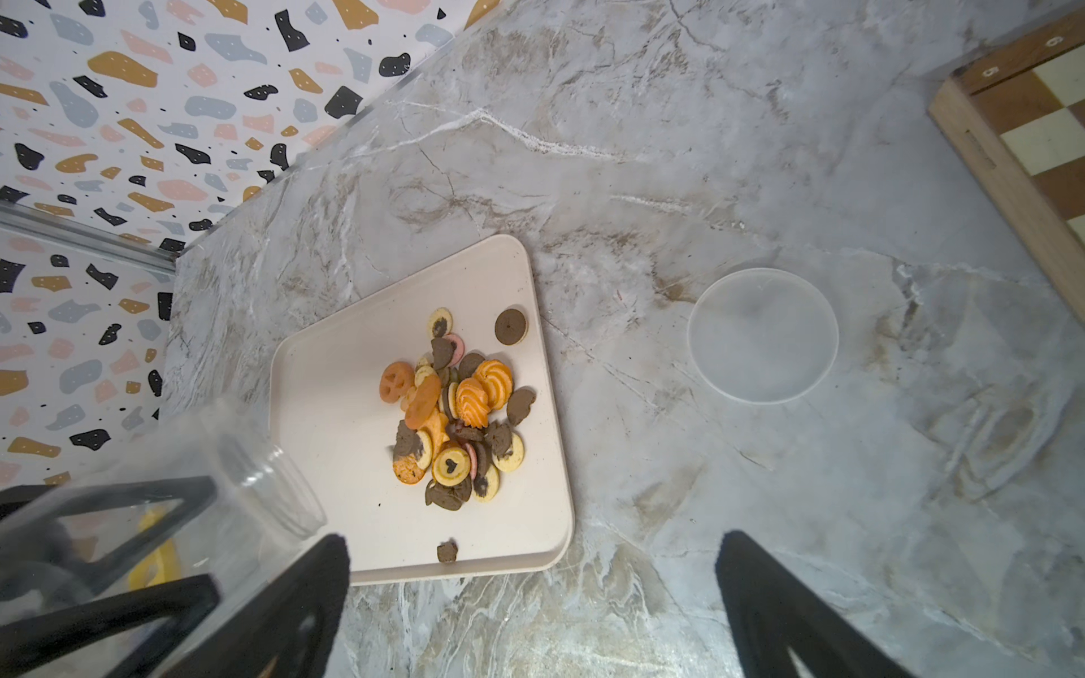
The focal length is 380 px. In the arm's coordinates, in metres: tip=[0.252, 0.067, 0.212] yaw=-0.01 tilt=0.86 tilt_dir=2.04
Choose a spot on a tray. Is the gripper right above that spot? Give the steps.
Tray: at (333, 425)
Going straight down, the gripper lands at: (669, 488)
Offset right in the picture ≈ -0.358 m
Offset up in the picture ≈ 0.046 m
Picture right, in the arm's axes = (cos(yaw), sin(yaw)) = (cos(-0.01), sin(-0.01)) = (1.000, -0.010)
Picture up, in the arm's axes = (-sin(yaw), cos(yaw)) = (0.010, 1.000)
Move = offset right · picture right + offset up · picture up = -0.358 · (1.000, -0.010) + 0.046 · (0.010, 1.000) = (-0.358, 0.050) m
Goal = tip + move = (0.252, 0.067) + (-0.358, 0.050) = (-0.106, 0.117) m
Distance to move = √((-0.358)² + 0.050²) = 0.361 m
Lined up (within 0.02 m)? 0.361 ≥ 0.02, so no
